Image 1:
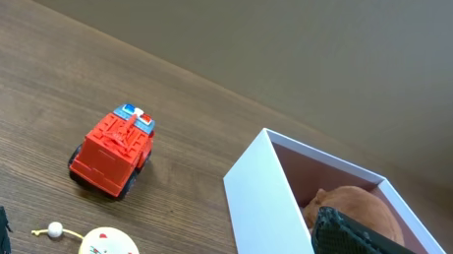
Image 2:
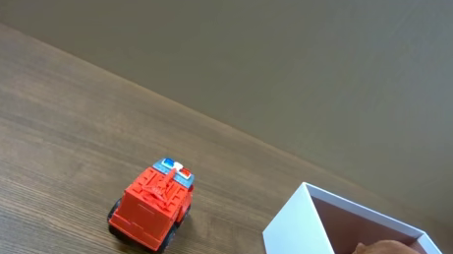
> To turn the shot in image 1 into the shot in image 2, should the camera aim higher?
yes
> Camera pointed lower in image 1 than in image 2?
yes
